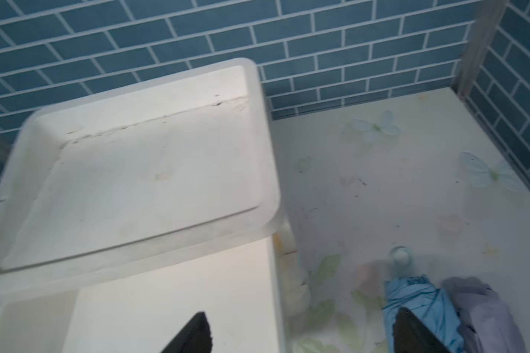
- Estimate the sideways and vertical offset of the lilac umbrella at (491, 327) from the gripper's line of sight. In centimetres, please.
- 23.7 cm right, 20.0 cm down
- Tell me whether the blue umbrella at (425, 304) is left or right of the end effector.
- right
- Tell me the along-axis distance from the gripper's tips to the lilac umbrella at (491, 327). In centimetres, please.
- 13.5 cm
- What depth does the camera see the blue umbrella at (425, 304) at, in centimetres?
- 31.0 cm
